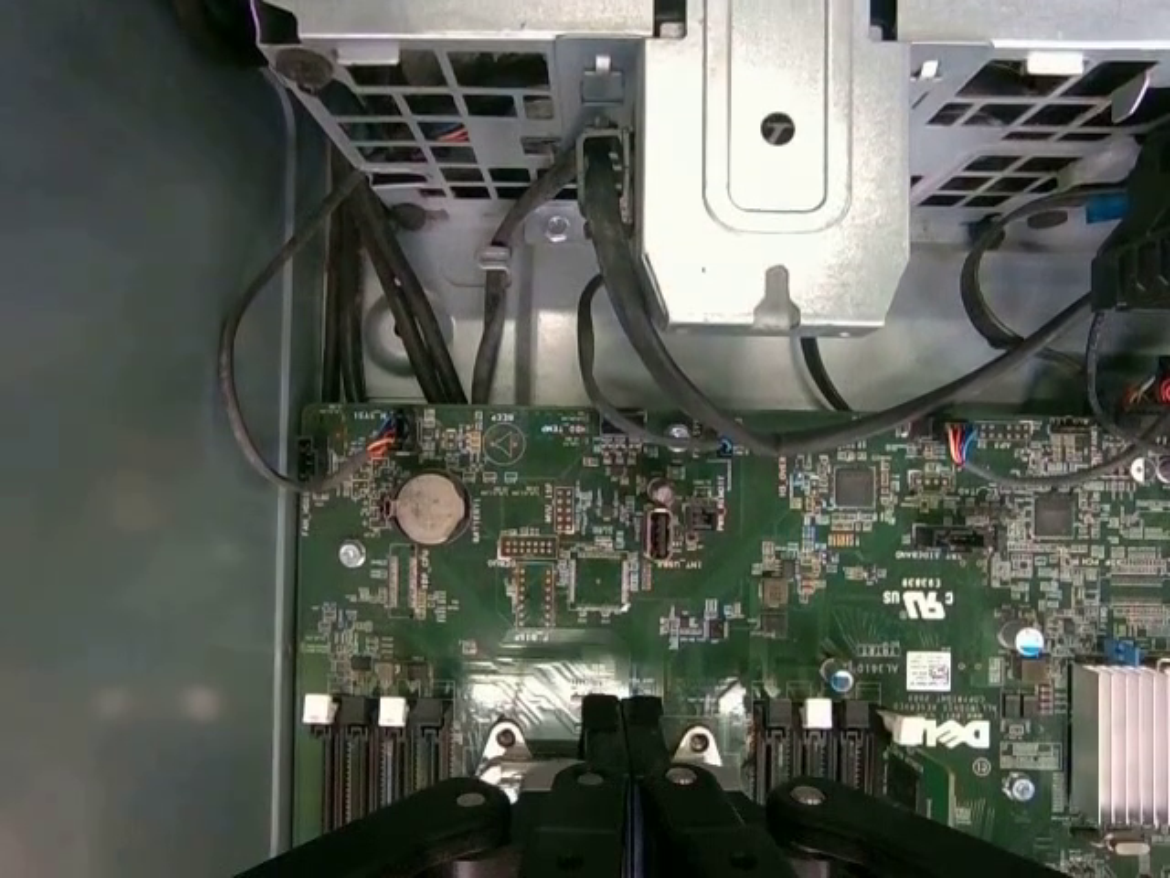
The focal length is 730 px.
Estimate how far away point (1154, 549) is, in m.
0.21
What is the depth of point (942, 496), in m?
0.21
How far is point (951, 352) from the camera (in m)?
0.22
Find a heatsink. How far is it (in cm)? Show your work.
Location: (1121, 734)
Opposite edges: (1119, 666), (1119, 827)
Span in the image = 827 - 666 = 161 px
True span: about 4.5 cm
Distance = focal length * true span / span in the image = 730 * 4.5 / 161 = 20.4 cm
